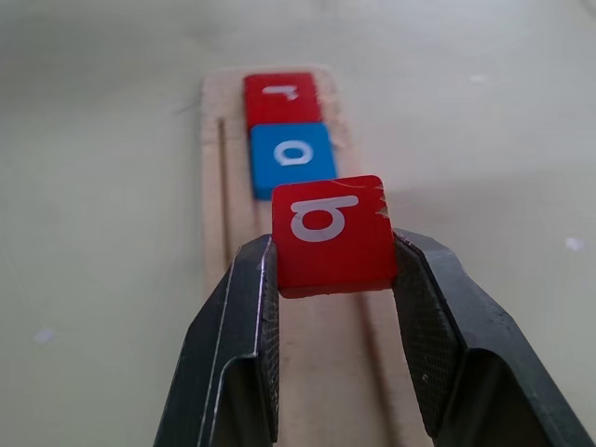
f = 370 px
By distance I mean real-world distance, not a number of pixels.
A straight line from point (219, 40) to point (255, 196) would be 10.6 centimetres long.
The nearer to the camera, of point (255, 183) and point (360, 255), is point (360, 255).
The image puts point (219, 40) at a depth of 19.3 centimetres.
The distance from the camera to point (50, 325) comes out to 11.7 centimetres.
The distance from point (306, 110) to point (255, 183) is 4.7 centimetres.
